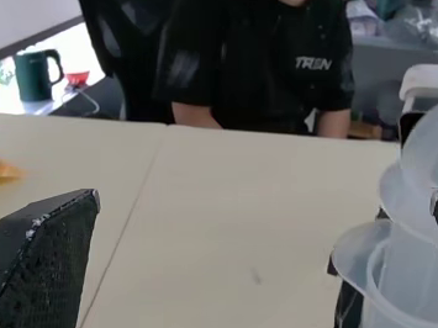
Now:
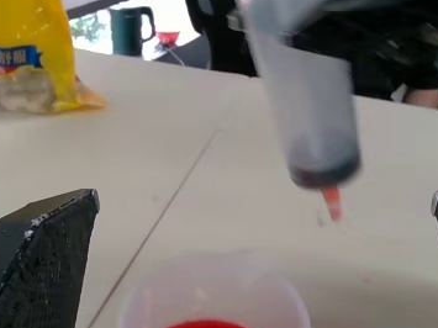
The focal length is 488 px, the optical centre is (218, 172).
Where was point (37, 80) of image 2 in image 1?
out of view
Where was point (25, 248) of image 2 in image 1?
on the gripper
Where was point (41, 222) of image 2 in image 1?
on the gripper
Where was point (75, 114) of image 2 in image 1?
out of view
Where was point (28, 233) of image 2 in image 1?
on the gripper
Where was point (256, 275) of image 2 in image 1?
out of view
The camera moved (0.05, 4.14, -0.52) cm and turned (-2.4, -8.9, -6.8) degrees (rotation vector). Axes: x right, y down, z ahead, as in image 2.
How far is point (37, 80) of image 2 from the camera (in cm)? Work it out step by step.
Same point in image 1: out of view, so can't triangulate
Depth by eye ≈ 56.6 cm
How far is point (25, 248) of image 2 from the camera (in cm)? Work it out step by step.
Same point in image 1: it moves with the camera, so can't triangulate
Depth by eye ≈ 7.0 cm
